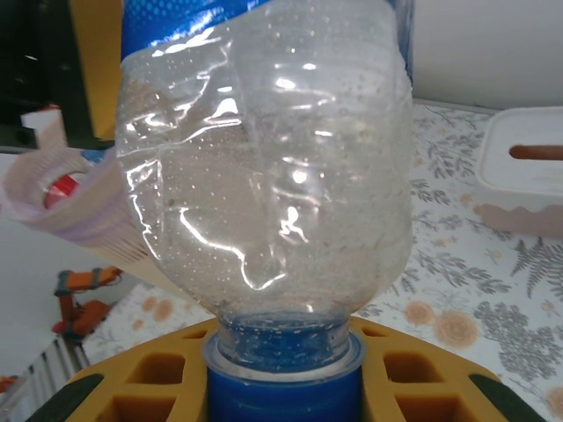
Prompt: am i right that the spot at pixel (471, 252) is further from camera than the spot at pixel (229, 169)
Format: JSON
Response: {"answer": true}

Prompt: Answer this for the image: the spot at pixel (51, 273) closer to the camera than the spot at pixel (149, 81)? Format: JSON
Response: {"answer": false}

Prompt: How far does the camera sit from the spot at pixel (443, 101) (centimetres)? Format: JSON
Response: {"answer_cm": 63.6}

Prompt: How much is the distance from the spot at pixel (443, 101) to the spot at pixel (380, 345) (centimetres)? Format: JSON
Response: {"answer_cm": 66.7}

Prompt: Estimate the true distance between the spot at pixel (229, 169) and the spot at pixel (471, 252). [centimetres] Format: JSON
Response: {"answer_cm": 43.6}

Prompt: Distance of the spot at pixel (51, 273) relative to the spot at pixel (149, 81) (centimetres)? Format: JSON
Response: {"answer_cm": 69.9}

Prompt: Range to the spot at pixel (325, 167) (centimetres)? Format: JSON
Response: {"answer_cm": 6.0}

